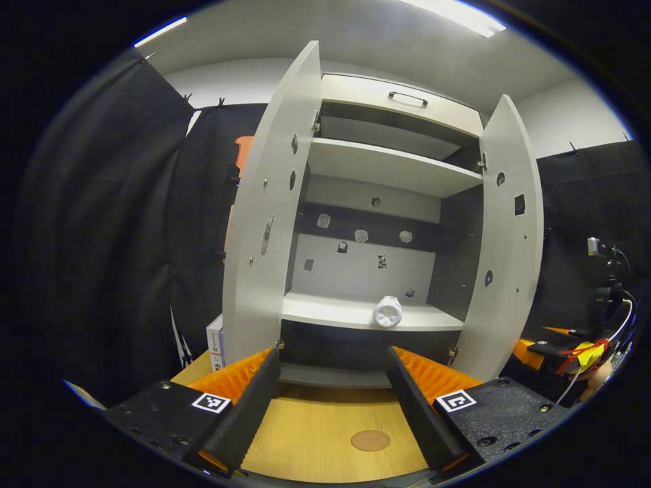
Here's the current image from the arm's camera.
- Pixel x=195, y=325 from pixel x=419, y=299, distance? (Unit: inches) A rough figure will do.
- In the real scene, pixel x=195, y=325 and pixel x=419, y=299 are separated by 41 in, point to point.
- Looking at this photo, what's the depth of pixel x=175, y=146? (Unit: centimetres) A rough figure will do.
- The camera is separated from pixel x=175, y=146 by 81 cm.
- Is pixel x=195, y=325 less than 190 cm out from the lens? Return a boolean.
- true
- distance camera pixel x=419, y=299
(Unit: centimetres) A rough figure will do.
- Seen from the camera, pixel x=419, y=299 lies at a depth of 73 cm.
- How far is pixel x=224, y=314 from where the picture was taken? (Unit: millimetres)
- From the viewpoint of this photo, pixel x=224, y=314 is 196 mm away.
